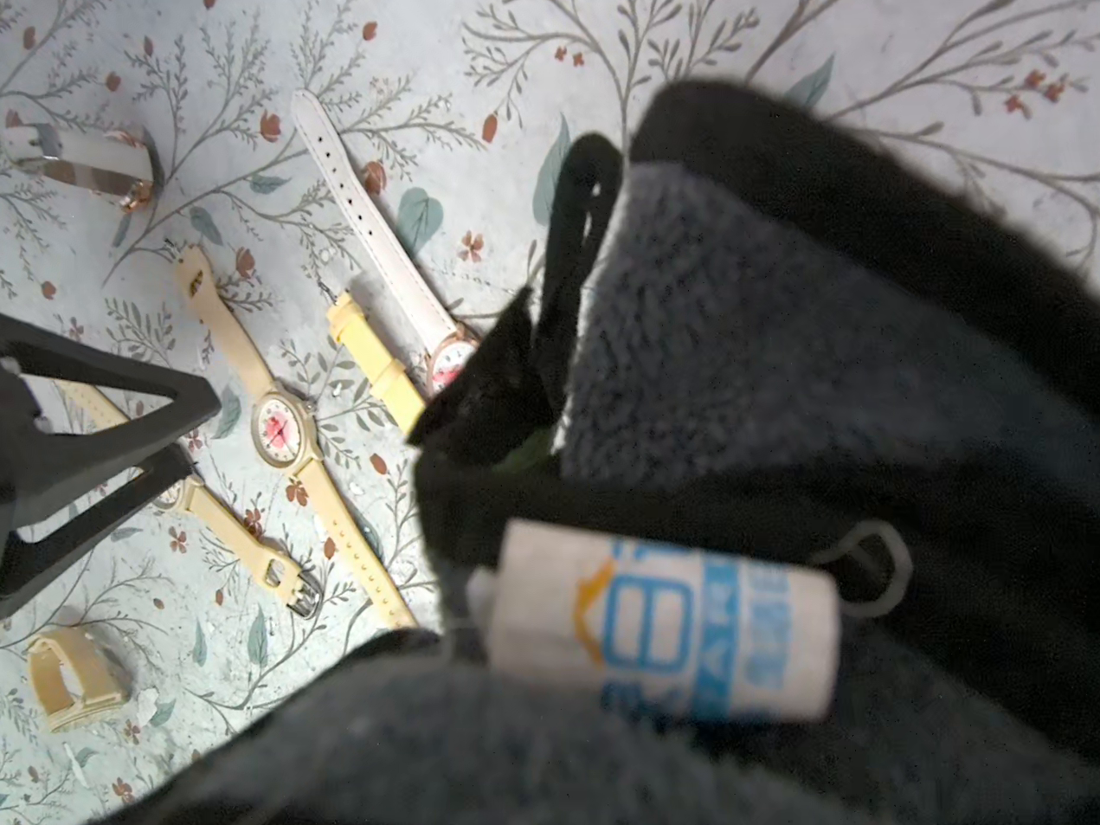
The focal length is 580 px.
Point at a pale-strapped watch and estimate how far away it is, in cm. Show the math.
Pixel: (284, 424)
Opposite edges: (190, 247), (362, 587)
Size in pixels = sqrt((362 - 190)^2 + (587 - 247)^2) = 381 px
Actual size ≈ 16.3 cm
Distance from the camera = focal length * actual size / size in pixels = 580 * 16.3 / 381 = 24.8 cm
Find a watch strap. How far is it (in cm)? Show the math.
Pixel: (192, 269)
Opposite edges: (182, 254), (261, 395)
Size in pixels = sqrt((261 - 182)^2 + (395 - 254)^2) = 162 px
Actual size ≈ 7.2 cm
Distance from the camera = focal length * actual size / size in pixels = 580 * 7.2 / 162 = 25.8 cm
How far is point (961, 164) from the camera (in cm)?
15.8
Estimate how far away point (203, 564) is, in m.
0.296
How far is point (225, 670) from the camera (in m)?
0.304
